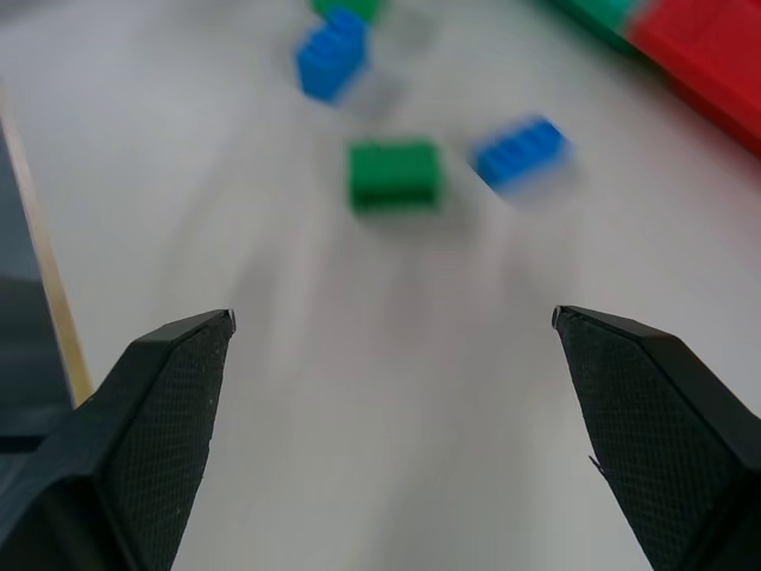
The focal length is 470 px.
**Give me the width of the small green brick, please. Give it in cm. A rough figure will do.**
3 centimeters

**depth from camera for the small green brick
Give it in cm. A rough figure will do.**
16 centimeters

